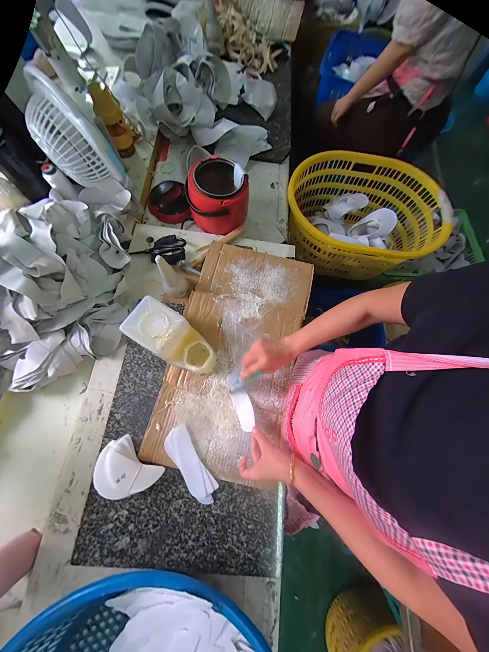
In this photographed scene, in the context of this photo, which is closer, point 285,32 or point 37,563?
point 37,563

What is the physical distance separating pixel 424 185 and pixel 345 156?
35.5 centimetres

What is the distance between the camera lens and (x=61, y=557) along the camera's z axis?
45.5cm

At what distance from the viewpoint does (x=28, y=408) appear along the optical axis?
1.796 feet

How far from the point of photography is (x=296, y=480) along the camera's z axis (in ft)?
1.272

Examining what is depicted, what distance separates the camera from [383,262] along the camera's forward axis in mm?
857

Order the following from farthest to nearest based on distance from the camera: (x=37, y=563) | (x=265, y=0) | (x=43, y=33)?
(x=265, y=0)
(x=43, y=33)
(x=37, y=563)

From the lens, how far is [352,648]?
0.853m

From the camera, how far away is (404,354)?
0.790 feet

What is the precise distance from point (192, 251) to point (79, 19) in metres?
1.095

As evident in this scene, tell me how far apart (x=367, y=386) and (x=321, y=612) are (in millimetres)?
1568

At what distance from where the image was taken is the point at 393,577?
302 millimetres

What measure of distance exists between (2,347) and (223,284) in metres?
0.579

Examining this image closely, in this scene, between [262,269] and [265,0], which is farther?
[265,0]

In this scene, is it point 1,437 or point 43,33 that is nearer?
point 1,437

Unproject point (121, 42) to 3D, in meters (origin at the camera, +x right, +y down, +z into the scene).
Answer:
(-0.542, -1.245, 0.947)

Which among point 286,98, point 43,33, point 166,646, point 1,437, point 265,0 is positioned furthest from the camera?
point 265,0

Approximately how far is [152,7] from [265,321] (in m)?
1.668

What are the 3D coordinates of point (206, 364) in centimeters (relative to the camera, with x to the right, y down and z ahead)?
(-9.5, 9.5, 53.5)

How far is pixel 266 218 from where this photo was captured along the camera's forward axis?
809 mm

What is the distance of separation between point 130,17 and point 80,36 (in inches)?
14.01

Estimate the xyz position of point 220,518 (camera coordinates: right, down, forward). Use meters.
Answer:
(-0.055, 0.434, 0.485)

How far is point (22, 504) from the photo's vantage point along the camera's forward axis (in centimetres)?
50.2
